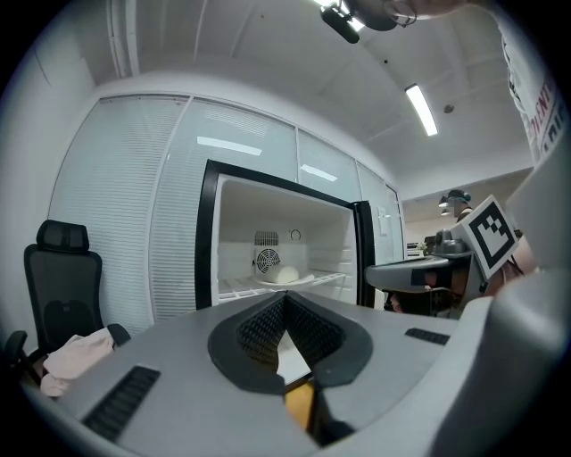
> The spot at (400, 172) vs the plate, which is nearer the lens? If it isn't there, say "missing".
plate
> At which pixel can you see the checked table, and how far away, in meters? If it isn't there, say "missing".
missing
